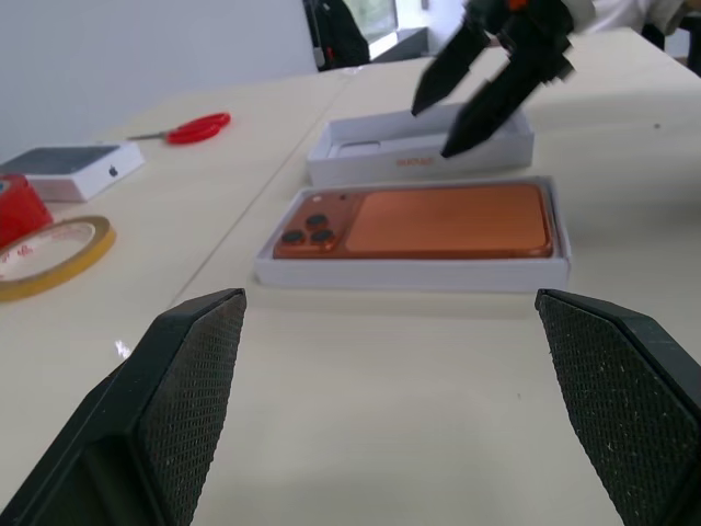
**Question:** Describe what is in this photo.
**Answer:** An orange phone lies back side up in an open white box on a pale table, with another white box part just behind it. To the left are scissors, rolls of tape and a smaller white box. Black gripper fingers show at the bottom corners, and another black gripper reaches in from the top right.

**Question:** How far from the camera would you say the lid at <422, 161> is? I need it in mm. Number only.
**Answer:** 344

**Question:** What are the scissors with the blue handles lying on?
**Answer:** The table, but their handles are red.

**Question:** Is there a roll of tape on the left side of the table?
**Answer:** Yes, there is.

